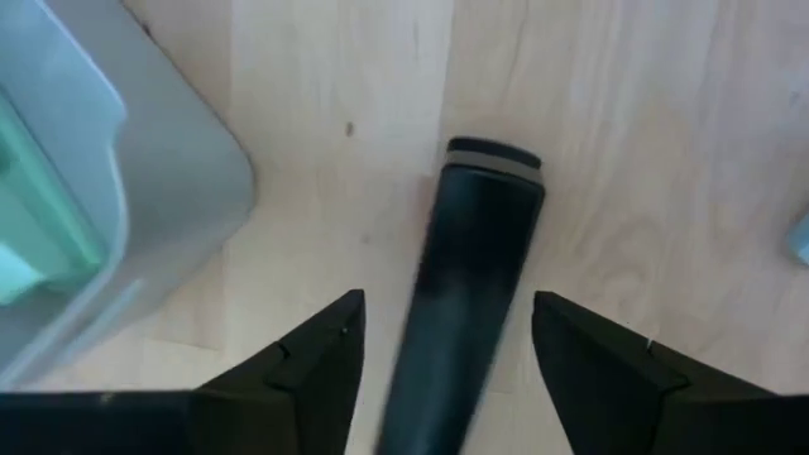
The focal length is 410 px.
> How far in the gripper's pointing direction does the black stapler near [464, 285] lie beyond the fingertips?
Approximately 3.4 centimeters.
